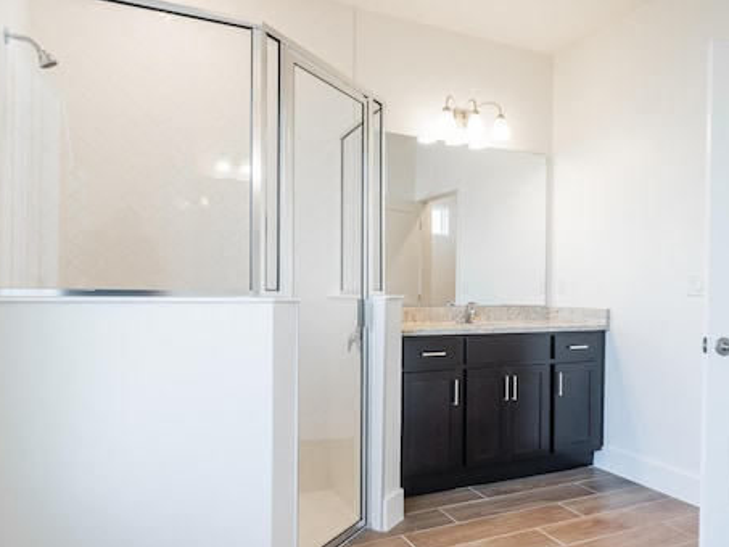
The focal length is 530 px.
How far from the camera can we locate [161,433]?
1.65 m

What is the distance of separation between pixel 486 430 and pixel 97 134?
8.08 ft

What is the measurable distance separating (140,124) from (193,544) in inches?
73.2

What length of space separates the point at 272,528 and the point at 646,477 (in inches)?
92.8

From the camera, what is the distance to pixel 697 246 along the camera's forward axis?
279cm

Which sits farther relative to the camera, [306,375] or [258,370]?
[306,375]

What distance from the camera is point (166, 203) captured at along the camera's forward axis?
2415 mm

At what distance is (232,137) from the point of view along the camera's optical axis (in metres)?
2.12

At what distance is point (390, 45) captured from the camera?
3.37 metres

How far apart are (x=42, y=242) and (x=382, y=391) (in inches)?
59.1

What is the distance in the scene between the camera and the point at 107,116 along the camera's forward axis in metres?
2.39

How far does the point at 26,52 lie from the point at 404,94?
6.96 ft

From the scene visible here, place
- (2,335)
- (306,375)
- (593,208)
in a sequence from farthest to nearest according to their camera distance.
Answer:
(593,208) → (306,375) → (2,335)

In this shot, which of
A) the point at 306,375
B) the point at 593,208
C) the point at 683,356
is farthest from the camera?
the point at 593,208

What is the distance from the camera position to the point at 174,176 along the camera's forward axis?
2475 mm

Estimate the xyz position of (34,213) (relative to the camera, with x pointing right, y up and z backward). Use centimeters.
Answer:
(-113, 21, -186)

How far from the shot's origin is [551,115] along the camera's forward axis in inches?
152

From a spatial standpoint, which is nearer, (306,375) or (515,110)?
(306,375)

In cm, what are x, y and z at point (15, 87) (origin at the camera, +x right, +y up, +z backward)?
(-116, 62, -182)

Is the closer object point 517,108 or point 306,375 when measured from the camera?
point 306,375

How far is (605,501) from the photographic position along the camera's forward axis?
280 centimetres

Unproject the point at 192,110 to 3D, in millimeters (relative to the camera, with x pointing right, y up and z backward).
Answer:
(-818, 776, -2585)

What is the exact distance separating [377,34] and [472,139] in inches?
35.3
